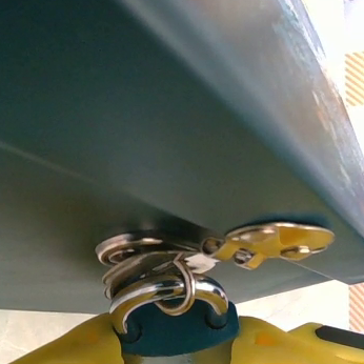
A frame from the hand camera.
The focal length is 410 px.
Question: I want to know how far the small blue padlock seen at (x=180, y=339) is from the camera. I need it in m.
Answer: approximately 0.077 m

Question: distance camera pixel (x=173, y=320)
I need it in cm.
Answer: approximately 8.0 cm

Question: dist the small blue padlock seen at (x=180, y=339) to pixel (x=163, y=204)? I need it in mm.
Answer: approximately 33 mm

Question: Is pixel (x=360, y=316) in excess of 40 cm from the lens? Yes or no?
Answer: yes

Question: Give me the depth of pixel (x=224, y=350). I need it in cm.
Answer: approximately 7.9 cm

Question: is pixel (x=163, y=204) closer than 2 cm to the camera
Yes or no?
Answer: no

